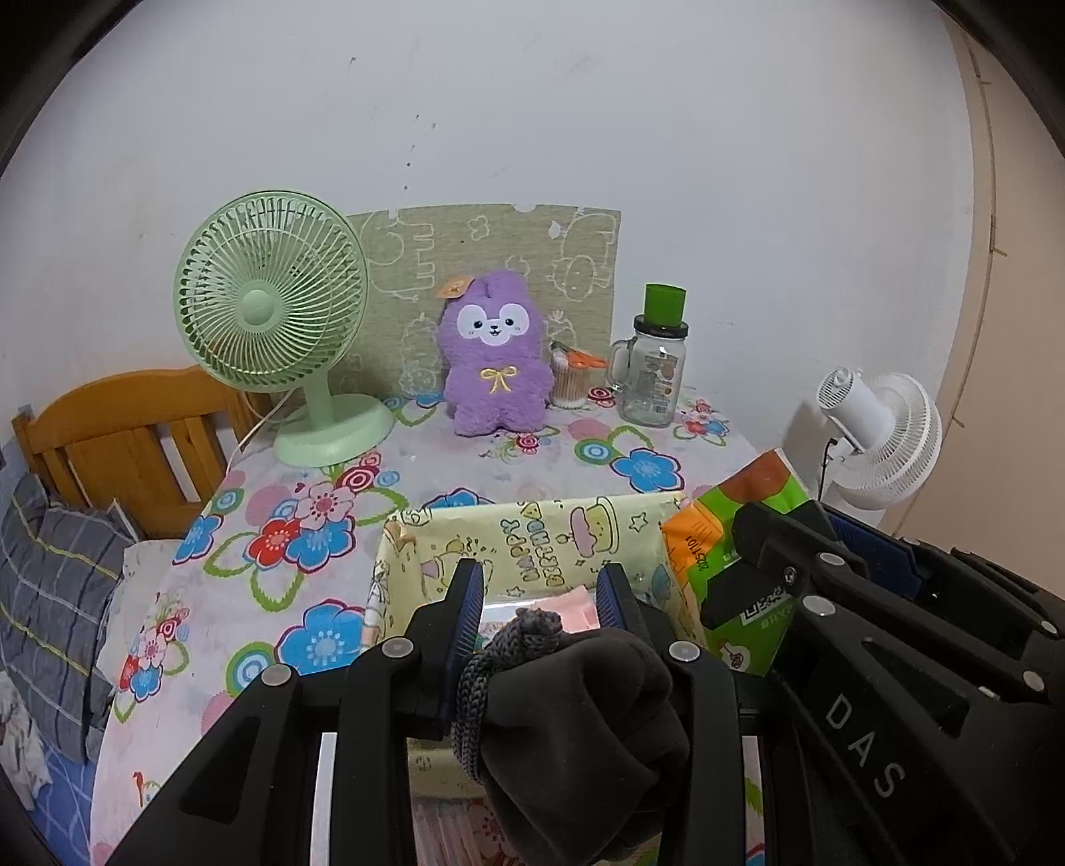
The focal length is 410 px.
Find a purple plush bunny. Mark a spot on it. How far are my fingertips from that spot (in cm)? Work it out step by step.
Where the fingertips would meet: at (535, 572), depth: about 13.1 cm
Purple plush bunny: at (490, 335), depth: about 48.2 cm
Ahead = object depth - fingertip depth = 48.2 - 13.1 = 35.1 cm
Right of the fingertips: about -5.7 cm
Down from the fingertips: about -19.4 cm
Distance = sqrt(ahead^2 + right^2 + down^2) = sqrt(35.1^2 + (-5.7)^2 + (-19.4)^2) = 40.5 cm
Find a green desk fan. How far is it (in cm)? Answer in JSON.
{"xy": [271, 278], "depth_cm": 28.6}
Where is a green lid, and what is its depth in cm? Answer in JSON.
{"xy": [663, 302], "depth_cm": 45.5}
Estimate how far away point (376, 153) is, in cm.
40.2
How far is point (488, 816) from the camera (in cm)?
16.8
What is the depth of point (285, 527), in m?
0.359
